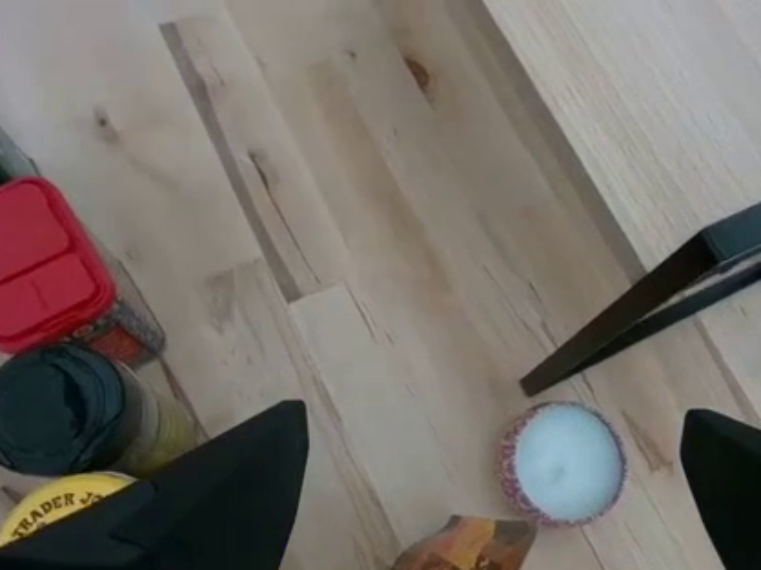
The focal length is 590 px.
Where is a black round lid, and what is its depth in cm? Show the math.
Position in the image: (50, 410)
Edge pixels: (52, 346), (52, 474)
Apparent span = 474 - 346 = 128 px
True span ≈ 4.2 cm
Depth = focal length * true span / apparent span = 590 * 4.2 / 128 = 19.4 cm
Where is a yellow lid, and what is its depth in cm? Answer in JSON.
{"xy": [79, 490], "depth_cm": 18.1}
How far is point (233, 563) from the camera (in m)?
0.077
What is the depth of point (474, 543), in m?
0.232
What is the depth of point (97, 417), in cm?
19.1
